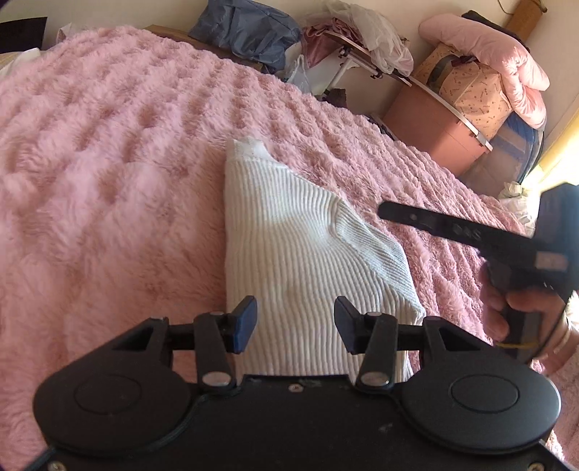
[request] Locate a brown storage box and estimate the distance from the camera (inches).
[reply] (431, 123), 47 inches
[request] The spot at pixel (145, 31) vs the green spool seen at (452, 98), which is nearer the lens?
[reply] Not in view.
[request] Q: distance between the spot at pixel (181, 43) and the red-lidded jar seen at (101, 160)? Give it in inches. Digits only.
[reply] Not in this picture.
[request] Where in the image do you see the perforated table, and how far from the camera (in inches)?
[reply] No perforated table visible.
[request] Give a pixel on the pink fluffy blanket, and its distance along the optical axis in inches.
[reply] (109, 203), 8 inches
